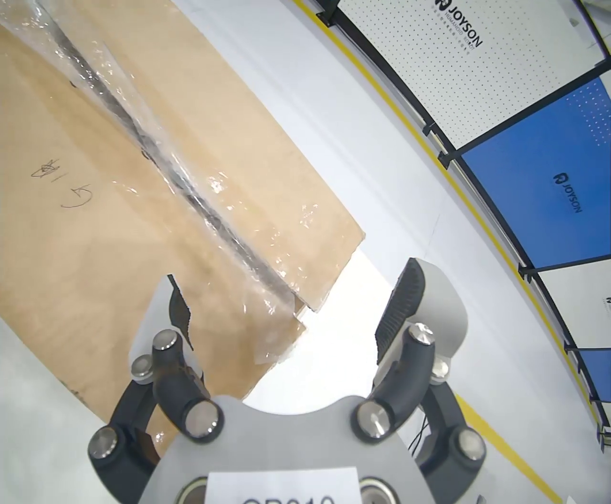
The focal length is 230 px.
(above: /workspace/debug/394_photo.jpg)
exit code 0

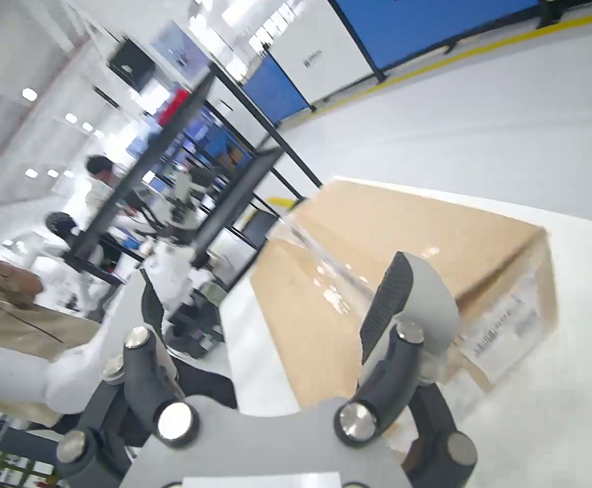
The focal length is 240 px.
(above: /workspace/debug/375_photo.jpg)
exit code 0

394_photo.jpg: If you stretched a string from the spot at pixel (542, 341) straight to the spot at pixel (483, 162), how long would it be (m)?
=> About 1.88 metres apart.
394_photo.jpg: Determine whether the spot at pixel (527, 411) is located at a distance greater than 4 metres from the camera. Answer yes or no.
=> No.
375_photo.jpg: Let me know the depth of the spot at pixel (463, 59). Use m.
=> 1.80 metres or so.
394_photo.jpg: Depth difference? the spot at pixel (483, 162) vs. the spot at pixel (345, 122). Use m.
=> 0.35 metres, approximately.
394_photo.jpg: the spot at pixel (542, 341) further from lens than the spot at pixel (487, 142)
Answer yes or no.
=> Yes.
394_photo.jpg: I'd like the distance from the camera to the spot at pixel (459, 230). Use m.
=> Its depth is about 1.80 metres.
